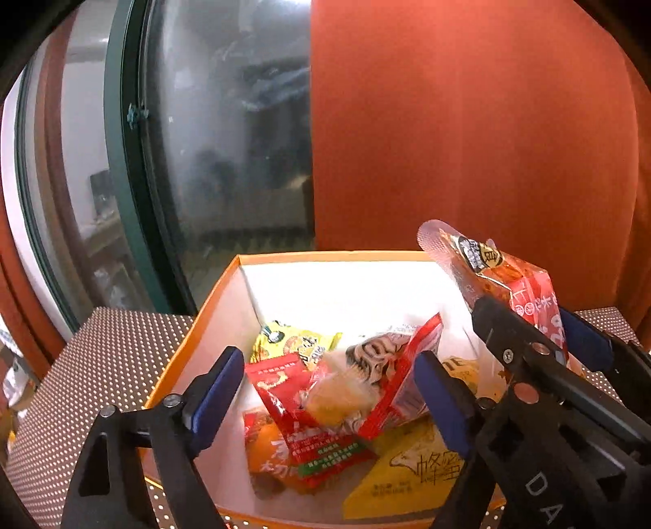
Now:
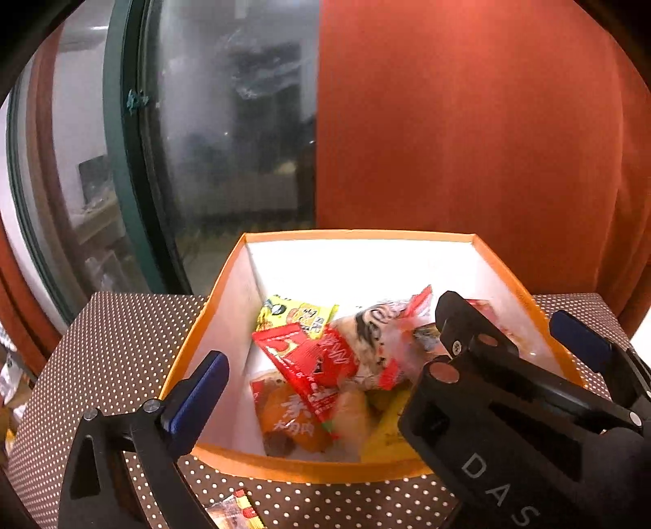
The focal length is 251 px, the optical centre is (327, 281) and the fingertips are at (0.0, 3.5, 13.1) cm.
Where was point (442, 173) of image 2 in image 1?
[447, 188]
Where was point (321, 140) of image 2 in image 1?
[317, 156]
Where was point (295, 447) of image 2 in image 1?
[284, 488]
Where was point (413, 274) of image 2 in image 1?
[419, 298]
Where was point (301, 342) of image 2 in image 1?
[295, 374]
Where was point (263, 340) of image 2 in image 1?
[254, 372]
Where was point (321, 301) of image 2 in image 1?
[322, 329]
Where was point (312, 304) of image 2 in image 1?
[313, 332]
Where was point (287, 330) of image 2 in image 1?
[283, 361]
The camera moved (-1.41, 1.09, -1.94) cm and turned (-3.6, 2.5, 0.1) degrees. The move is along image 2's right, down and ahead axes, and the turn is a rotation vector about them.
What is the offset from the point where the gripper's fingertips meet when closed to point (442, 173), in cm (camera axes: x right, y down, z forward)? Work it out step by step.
Match in image 1: (447, 188)
Lens distortion: too large to triangulate
Depth ≈ 25.5 cm
Right of the camera ≈ 13.6 cm
Down from the camera ≈ -12.8 cm
From the fingertips = (right, down, depth) − fingertips = (13.6, -12.8, 25.5) − (0.0, 3.5, 13.1) = (13.6, -16.3, 12.4) cm
Between the fingers? no
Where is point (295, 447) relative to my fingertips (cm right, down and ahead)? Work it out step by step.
Match in image 1: (284, 488)
Lens distortion: too large to triangulate
Depth ≈ 18.7 cm
Right of the camera ≈ -2.9 cm
Down from the camera ≈ 14.7 cm
From the fingertips = (right, down, depth) − fingertips = (-2.9, 14.7, 18.7) − (0.0, 3.5, 13.1) = (-2.9, 11.2, 5.6) cm
Between the fingers? no
